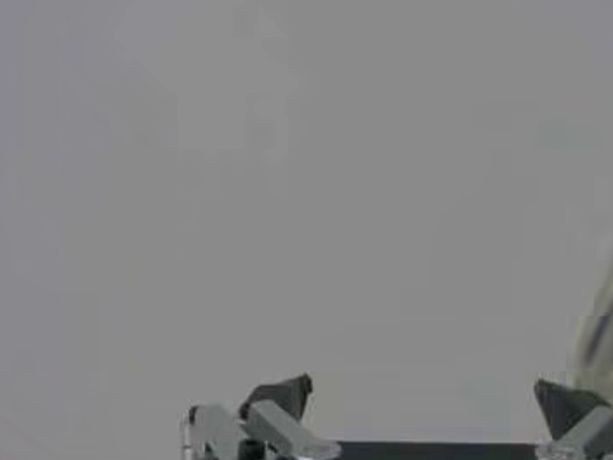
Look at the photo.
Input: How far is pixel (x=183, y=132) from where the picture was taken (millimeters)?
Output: 680 mm.
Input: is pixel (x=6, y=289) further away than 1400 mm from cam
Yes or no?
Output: No.
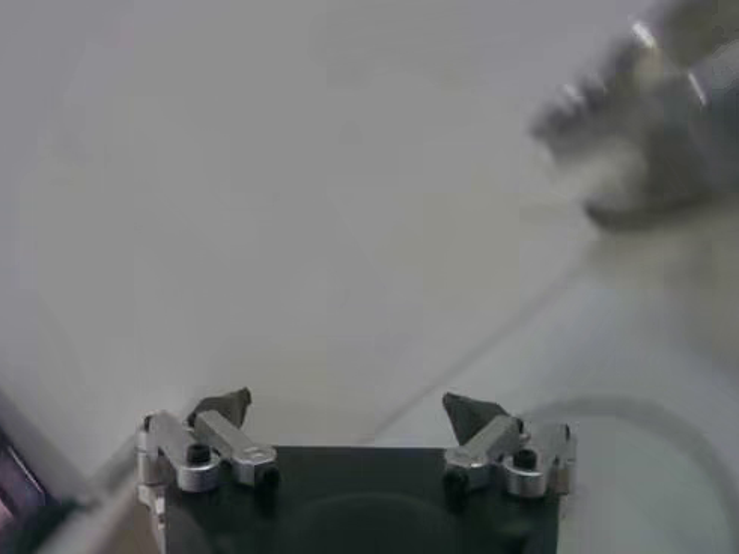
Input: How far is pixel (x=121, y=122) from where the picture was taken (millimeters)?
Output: 606 mm.
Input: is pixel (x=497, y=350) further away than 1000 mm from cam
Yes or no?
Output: No.
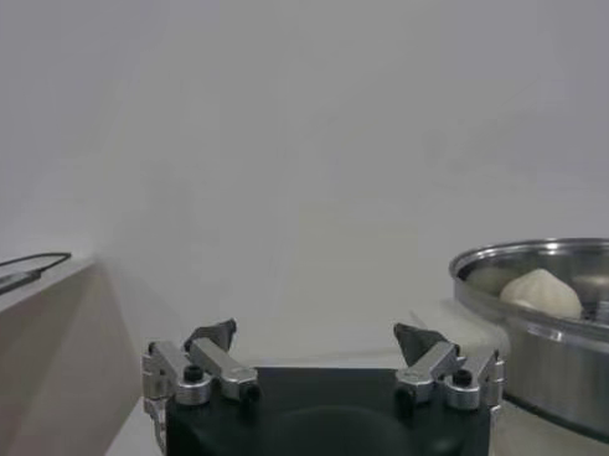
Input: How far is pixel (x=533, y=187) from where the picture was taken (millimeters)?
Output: 647 mm.
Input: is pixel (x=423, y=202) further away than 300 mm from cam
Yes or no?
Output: Yes.
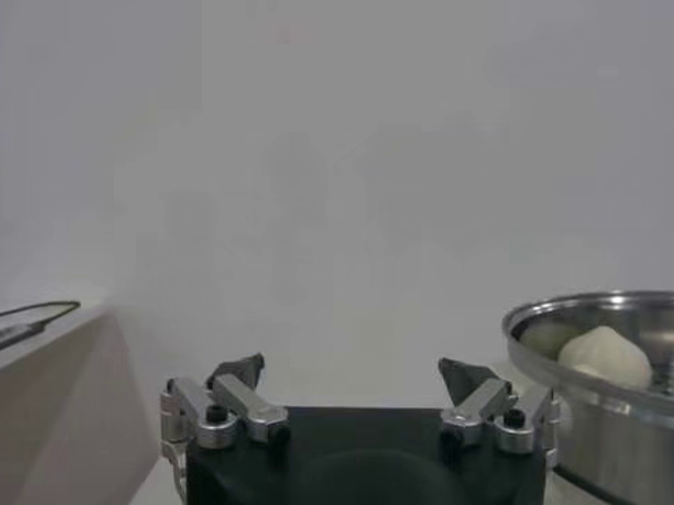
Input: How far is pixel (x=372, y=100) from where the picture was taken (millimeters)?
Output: 616 mm.
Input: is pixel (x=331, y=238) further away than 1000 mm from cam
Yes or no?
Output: No.
